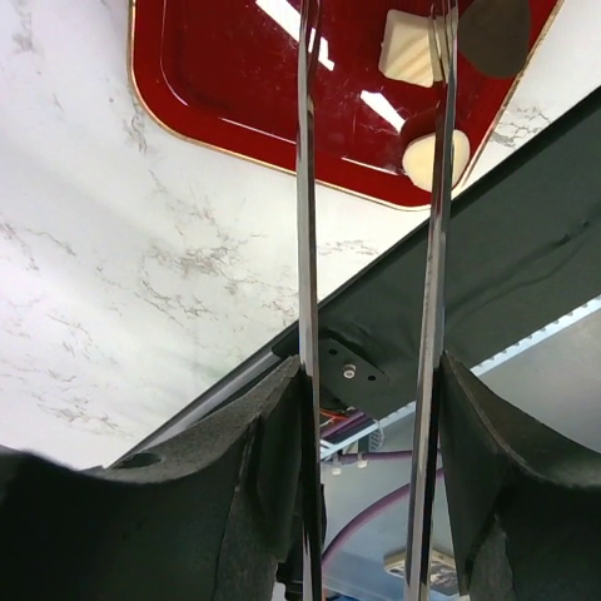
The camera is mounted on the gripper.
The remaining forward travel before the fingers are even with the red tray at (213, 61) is 15.7 cm.
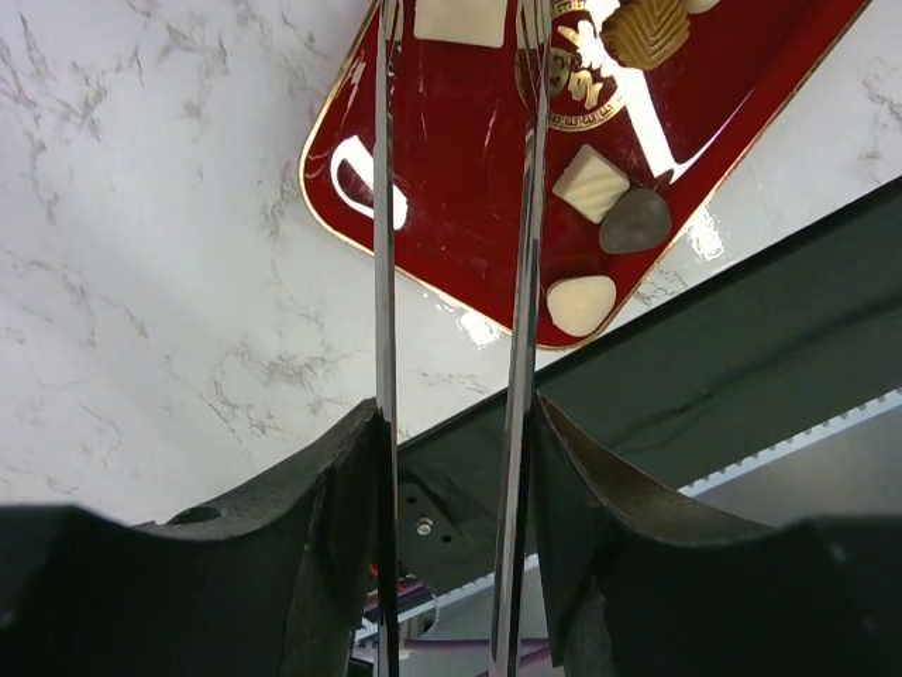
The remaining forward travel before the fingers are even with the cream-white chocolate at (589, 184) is 13.4 cm.
